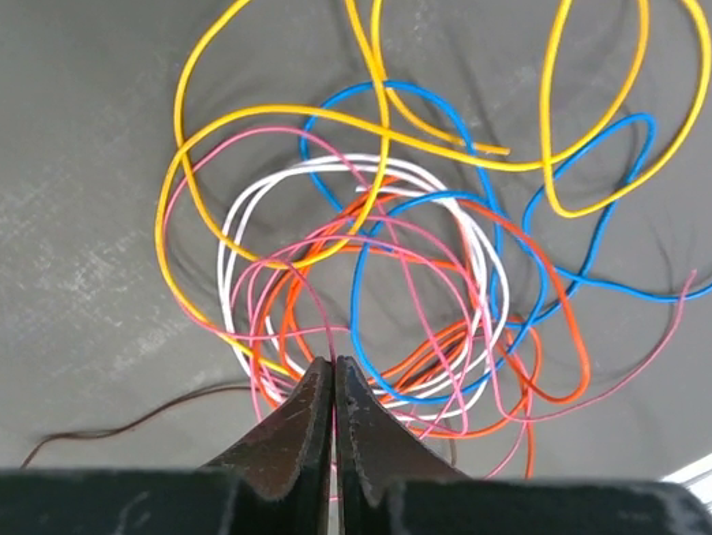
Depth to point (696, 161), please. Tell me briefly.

That's 0.185 metres.

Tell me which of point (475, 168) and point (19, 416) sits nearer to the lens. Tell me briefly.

Point (475, 168) is nearer the lens.

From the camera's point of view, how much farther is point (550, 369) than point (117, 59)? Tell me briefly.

Around 0.079 metres deeper.

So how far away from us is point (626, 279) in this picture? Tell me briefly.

About 0.207 metres.

